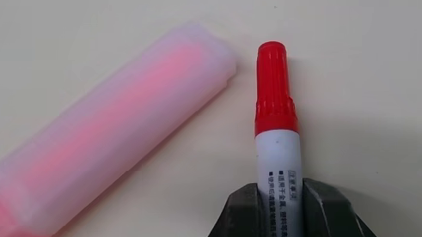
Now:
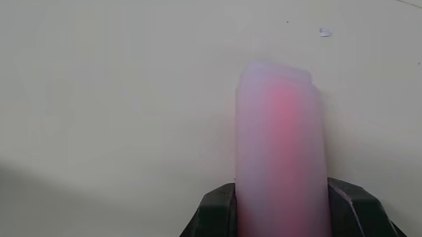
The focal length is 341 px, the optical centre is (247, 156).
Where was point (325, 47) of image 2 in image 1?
[190, 6]
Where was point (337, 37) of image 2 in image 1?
out of view
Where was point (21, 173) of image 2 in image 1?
out of view
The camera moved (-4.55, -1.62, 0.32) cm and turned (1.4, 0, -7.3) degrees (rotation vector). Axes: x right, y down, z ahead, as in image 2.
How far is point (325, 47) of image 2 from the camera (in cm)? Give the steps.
In image 1: (190, 6)
Lens distortion: small
Without the rotation = (190, 6) rotated by (-1.4, 0, 7.3) degrees = (209, 10)
Disparity in x = 209 − 325 = -116 px
Pixels from centre = 209 − 247 = -38 px
Depth = (focal length × move right − pixels from centre × move ahead) / disparity = (341 × (-4.55) − (-38) × 0.32) / (-116) = (-1551.55 − (-12.16)) / (-116) = -1539.39 / (-116) = 13.3 cm
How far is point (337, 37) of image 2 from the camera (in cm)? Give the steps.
In image 1: out of view, so can't triangulate
Depth by eye ≈ 13.6 cm
